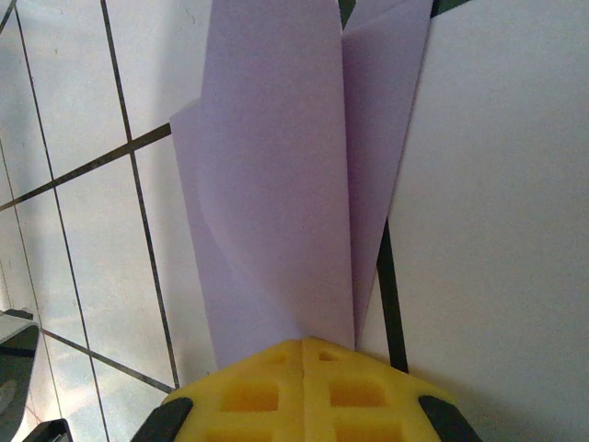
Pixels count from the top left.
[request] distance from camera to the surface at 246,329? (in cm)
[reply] around 10.8 centimetres
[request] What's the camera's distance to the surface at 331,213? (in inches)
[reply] around 3.0 inches
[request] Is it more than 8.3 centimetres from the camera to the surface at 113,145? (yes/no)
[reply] yes
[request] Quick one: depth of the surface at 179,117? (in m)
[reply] around 0.114 metres
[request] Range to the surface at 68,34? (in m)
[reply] around 0.158 metres
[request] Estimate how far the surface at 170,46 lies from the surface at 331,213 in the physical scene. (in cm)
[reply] around 7.8 centimetres
